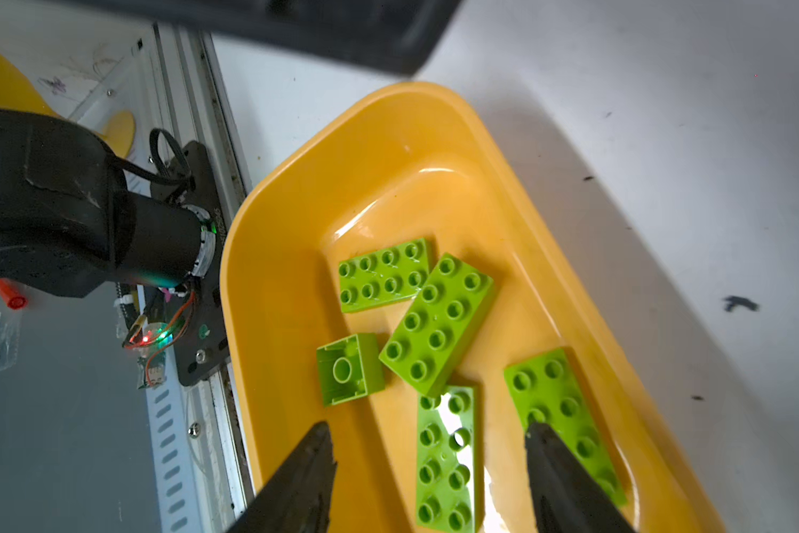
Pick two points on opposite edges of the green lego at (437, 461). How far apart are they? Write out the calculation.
True span ≈ 3.0 cm
Edges: (417, 461), (475, 462)
Span in pixels = √((475 − 417)² + (462 − 461)²) = 58 px
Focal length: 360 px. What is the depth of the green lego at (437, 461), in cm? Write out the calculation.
Distance = focal length × true span / span in pixels = 360 × 3.0 / 58 = 18.6 cm
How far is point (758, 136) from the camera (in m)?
0.17
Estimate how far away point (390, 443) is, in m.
0.20
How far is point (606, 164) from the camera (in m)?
0.19
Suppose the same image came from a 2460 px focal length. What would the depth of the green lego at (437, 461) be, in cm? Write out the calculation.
Distance = focal length × true span / span in pixels = 2460 × 3.0 / 58 = 127.2 cm
